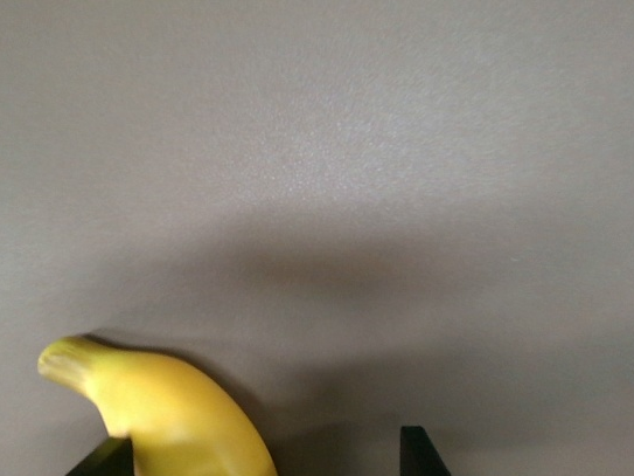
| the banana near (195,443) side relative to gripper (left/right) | left |
